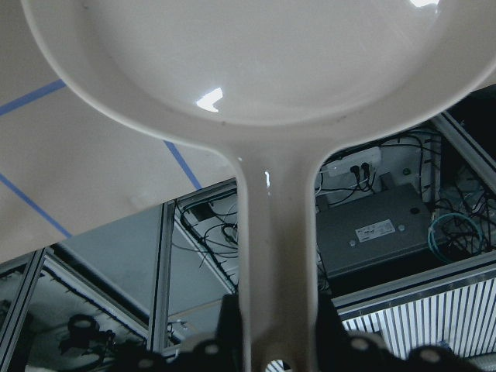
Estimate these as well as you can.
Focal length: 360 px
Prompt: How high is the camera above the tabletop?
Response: 423 mm

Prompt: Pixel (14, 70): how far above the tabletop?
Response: 0 mm

